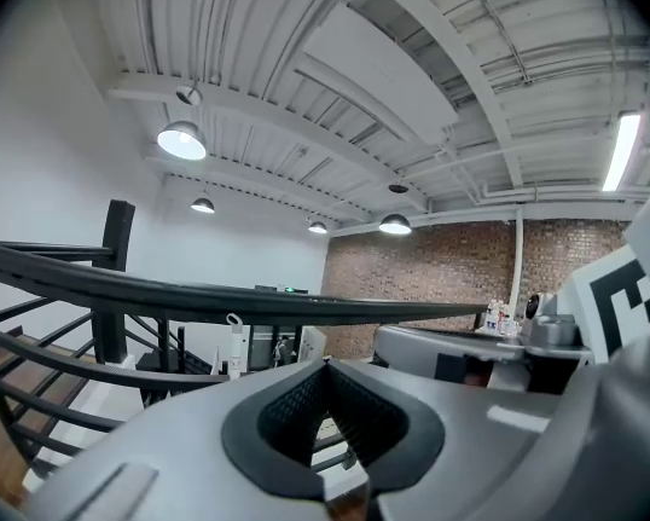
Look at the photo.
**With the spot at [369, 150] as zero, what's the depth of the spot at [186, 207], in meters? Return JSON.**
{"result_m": 1.60}

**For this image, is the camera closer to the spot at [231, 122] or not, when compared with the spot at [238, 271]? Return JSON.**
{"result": true}

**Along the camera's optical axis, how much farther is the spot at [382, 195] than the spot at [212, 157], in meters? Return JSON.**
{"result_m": 0.91}

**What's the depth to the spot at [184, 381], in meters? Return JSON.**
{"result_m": 0.29}

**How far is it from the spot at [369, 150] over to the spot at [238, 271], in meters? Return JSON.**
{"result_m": 4.49}

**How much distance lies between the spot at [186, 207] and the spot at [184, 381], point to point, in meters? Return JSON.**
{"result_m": 5.48}

